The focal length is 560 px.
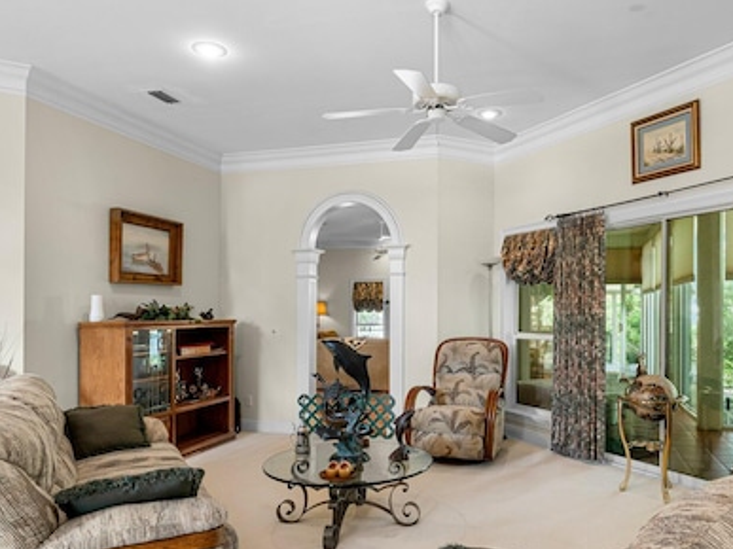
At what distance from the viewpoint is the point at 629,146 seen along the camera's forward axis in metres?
4.30

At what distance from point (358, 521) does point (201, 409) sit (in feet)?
9.63

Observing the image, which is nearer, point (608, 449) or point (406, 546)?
point (406, 546)

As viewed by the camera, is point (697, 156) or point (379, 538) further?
point (697, 156)

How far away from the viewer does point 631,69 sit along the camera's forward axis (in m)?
3.90

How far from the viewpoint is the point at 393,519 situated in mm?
3403

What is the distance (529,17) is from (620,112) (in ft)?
4.98

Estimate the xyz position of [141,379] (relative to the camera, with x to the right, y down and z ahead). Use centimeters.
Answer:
(-179, 87, 475)

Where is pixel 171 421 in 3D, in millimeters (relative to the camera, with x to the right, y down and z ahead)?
(-1662, 1291, 5027)

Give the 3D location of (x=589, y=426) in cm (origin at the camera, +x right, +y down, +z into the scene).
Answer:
(189, 129, 445)

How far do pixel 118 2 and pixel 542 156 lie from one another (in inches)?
138

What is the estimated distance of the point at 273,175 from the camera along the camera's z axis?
621 centimetres

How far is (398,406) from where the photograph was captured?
555cm

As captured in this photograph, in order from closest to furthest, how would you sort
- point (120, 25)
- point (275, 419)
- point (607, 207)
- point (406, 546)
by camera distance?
point (406, 546)
point (120, 25)
point (607, 207)
point (275, 419)

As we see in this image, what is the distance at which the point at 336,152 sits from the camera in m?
5.94

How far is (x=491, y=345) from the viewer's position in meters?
5.15

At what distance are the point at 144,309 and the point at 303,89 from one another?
7.46 feet

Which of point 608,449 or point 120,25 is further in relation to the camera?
point 608,449

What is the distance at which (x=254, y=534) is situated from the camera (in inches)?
128

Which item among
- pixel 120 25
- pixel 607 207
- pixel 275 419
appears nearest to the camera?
pixel 120 25

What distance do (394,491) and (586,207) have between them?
9.27 feet

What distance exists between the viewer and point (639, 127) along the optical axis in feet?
13.8

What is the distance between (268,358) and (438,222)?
2.31 meters
